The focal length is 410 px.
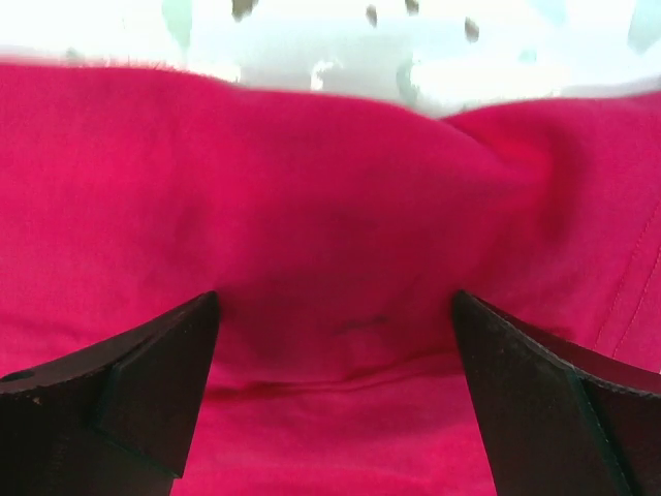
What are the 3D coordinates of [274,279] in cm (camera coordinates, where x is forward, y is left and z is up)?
(14.4, 2.3, -0.9)

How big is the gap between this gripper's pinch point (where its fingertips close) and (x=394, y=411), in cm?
5.1

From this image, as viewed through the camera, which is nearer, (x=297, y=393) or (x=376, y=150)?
(x=376, y=150)

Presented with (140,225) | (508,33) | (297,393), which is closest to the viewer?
(508,33)

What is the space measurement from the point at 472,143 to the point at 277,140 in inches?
2.42

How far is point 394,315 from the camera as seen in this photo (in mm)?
149

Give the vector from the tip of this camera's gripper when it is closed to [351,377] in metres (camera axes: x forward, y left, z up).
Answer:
(0.007, -0.006, -0.030)

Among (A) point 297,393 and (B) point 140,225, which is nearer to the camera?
(B) point 140,225

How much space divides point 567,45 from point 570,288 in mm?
78

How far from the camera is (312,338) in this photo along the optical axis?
0.151 meters

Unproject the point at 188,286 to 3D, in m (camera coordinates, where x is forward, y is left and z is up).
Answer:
(0.147, 0.054, -0.012)

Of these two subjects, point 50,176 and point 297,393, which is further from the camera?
point 297,393

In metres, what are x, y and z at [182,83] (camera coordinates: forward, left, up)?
(0.127, 0.049, 0.054)

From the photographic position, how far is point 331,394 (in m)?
0.160

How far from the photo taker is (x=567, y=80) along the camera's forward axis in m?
0.122

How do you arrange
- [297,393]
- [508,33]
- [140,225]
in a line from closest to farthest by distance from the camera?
[508,33], [140,225], [297,393]

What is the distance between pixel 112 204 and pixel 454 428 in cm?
15.2

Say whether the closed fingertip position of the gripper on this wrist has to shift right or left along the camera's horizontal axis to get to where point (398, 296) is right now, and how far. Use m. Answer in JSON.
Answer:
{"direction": "right", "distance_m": 0.023}

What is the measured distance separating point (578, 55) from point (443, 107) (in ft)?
0.136

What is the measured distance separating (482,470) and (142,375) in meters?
0.143

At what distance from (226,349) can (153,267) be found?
0.132ft

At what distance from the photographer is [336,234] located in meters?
0.137

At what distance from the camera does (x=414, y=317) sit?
5.87 inches

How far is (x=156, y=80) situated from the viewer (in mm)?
128

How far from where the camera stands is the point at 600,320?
0.476ft

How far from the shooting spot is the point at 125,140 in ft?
0.433

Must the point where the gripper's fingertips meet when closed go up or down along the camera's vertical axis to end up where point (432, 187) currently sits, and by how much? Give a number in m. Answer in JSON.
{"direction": "up", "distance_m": 0.039}
